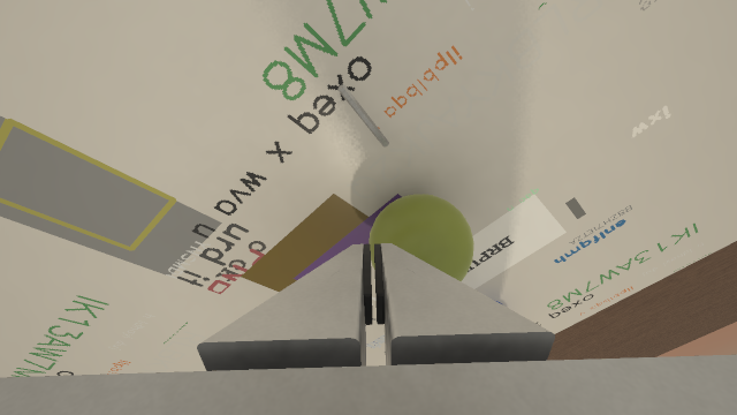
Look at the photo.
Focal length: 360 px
Looking at this photo, what's the depth of the spot at (390, 115)? Use a full sentence.
Answer: The camera's distance to the spot at (390, 115) comes out to 8.0 inches.
So how far away from us is the ball at (426, 233) in this picture? Use a full sentence.
Answer: Measured from the camera, the ball at (426, 233) is 7.8 inches away.
Out of the spot at (331, 65) and the spot at (542, 249), which one is the farther away? Use a full sentence.
Answer: Given the spot at (331, 65) and the spot at (542, 249), the farther one from the lens is the spot at (542, 249).
Camera-to-spot at (355, 90) range? Use a full sentence.
Answer: The picture puts the spot at (355, 90) at a depth of 7.4 inches.
